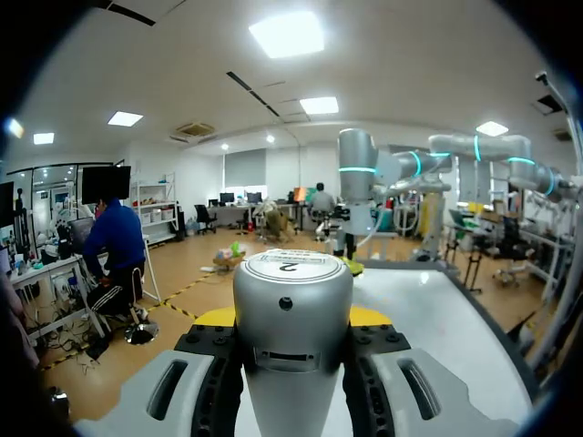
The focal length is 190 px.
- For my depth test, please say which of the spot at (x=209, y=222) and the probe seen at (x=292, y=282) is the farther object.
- The spot at (x=209, y=222) lies farther out.
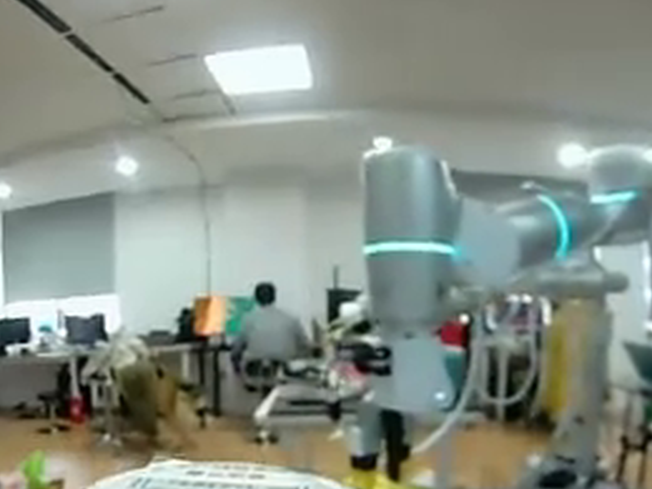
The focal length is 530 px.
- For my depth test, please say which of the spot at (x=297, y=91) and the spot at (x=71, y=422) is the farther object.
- The spot at (x=71, y=422) lies farther out.
